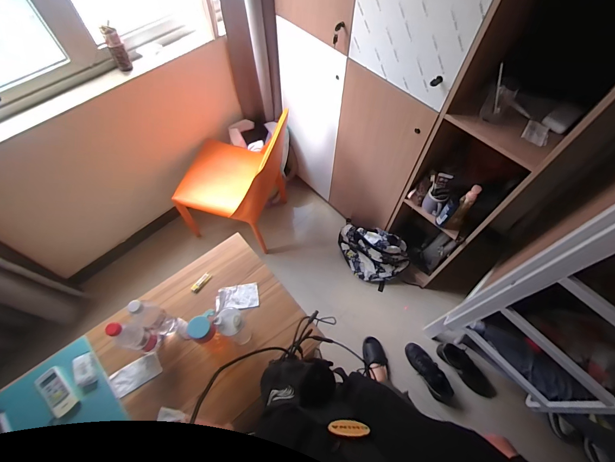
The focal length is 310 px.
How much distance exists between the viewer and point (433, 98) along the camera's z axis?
1.03 meters

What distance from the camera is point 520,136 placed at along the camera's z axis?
100.0 cm

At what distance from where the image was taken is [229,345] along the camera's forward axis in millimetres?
934

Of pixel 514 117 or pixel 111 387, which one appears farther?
pixel 514 117

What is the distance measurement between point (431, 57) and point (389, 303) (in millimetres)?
1318

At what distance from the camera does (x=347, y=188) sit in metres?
1.91

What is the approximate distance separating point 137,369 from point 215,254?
1.345ft

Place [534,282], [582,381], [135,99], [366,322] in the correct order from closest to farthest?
[534,282] → [582,381] → [135,99] → [366,322]

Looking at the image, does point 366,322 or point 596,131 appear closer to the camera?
point 596,131

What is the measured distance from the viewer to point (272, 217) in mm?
2215

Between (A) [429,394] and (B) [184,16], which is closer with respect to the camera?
(B) [184,16]

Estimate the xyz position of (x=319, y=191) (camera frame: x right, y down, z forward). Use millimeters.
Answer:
(87, -274, 2127)

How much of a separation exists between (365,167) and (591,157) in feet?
3.21

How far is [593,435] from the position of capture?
1.43m

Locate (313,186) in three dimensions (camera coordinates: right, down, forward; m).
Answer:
(0.042, -0.305, 2.129)

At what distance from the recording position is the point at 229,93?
1.90 m

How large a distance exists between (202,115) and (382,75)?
1.26 m

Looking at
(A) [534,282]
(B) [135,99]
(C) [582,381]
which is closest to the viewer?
(A) [534,282]

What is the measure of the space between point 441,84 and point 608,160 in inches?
36.05

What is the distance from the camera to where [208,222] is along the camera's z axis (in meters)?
2.03

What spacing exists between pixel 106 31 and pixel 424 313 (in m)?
2.02

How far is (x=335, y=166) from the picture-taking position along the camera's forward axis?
181.6 centimetres

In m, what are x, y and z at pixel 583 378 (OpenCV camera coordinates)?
(0.822, 0.438, 0.916)
